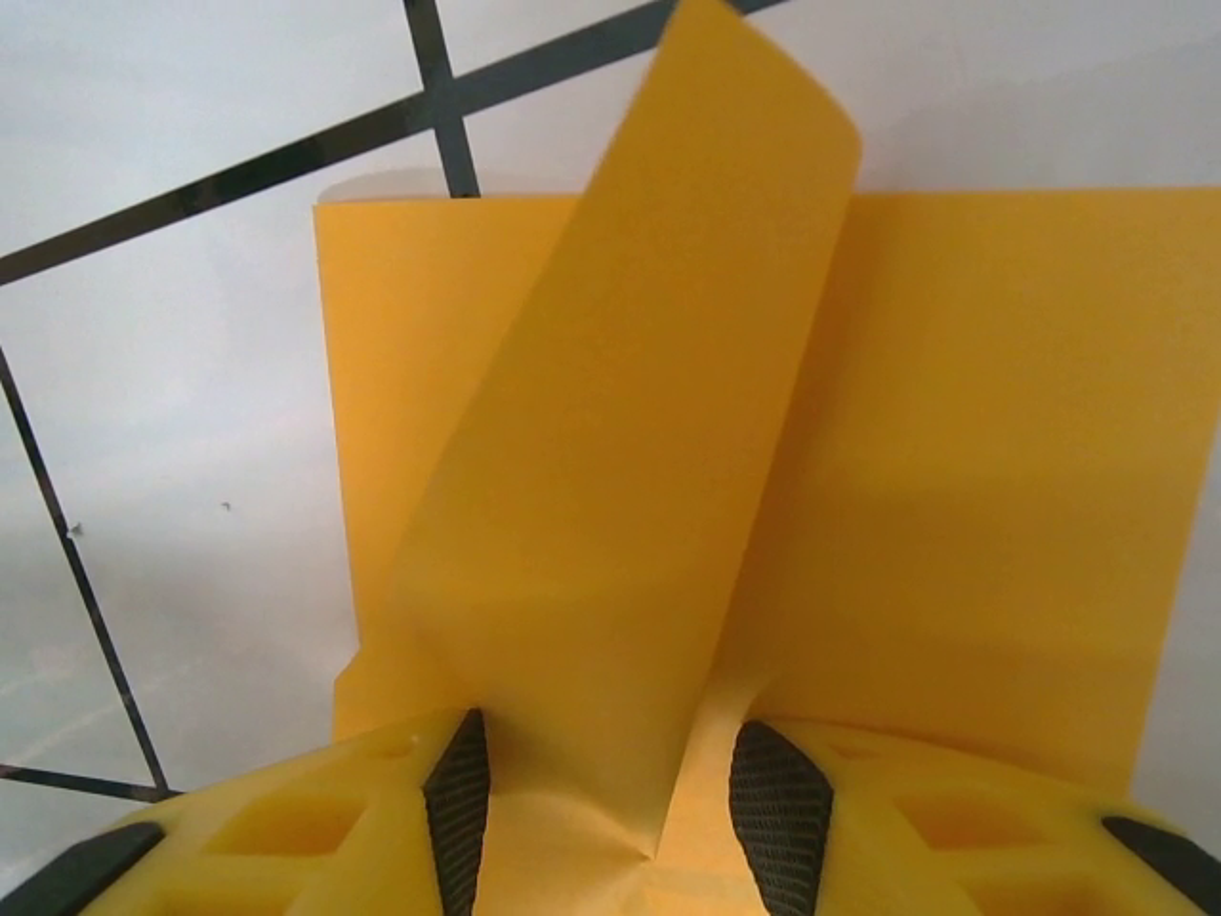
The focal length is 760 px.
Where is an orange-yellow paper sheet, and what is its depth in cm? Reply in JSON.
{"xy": [569, 415], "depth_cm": 8.1}
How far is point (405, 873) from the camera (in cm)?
6.3
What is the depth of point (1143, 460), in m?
0.07
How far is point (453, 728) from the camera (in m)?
0.08
